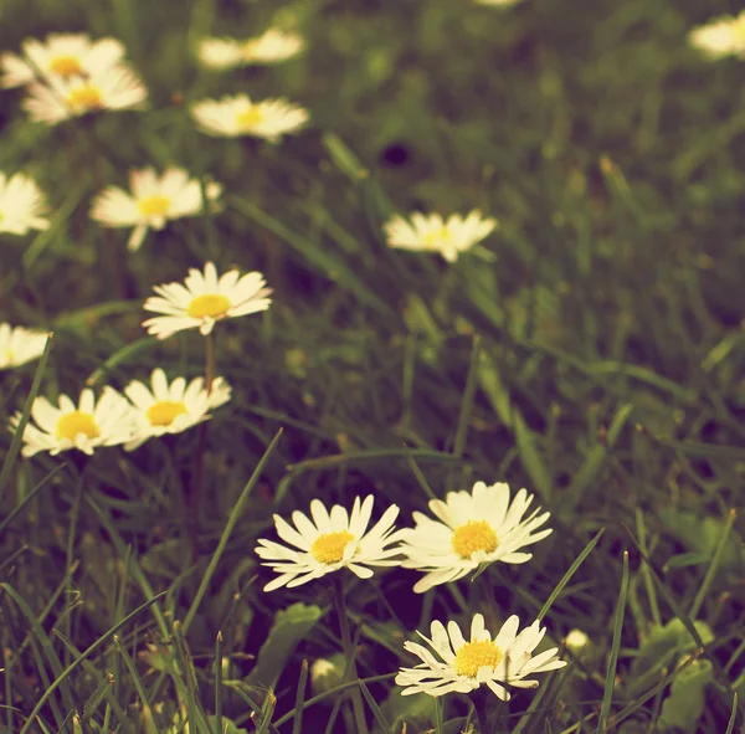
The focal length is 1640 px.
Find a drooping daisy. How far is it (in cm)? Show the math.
Pixel: (477, 660)
Edges: (400, 670), (558, 650)
Apparent span = sqrt((558 - 400)^2 + (670 - 650)^2) = 159 px
Actual span: about 2.3 cm
Distance from the camera = focal length * actual span / apparent span = 1640 * 2.3 / 159 = 23.7 cm
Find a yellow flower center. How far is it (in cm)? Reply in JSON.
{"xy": [330, 547], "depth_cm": 25.3}
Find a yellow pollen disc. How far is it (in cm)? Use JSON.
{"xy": [477, 657], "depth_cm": 24.1}
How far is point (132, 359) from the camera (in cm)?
32.8
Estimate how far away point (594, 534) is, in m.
0.306
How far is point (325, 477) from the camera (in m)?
0.319
